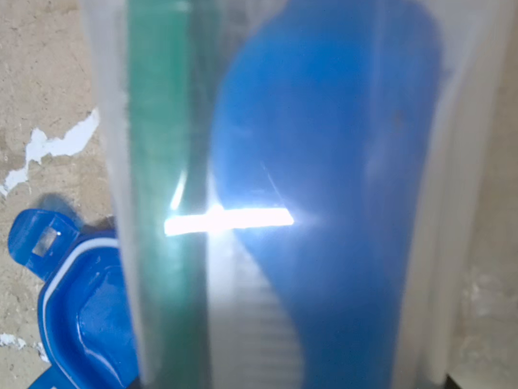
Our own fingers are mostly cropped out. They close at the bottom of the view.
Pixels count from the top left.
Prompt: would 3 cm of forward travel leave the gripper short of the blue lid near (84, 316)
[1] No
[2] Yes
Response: 2

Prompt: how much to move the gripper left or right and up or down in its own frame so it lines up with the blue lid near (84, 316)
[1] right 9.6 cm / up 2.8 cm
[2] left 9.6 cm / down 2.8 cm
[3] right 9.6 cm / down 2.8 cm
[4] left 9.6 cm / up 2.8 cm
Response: 2

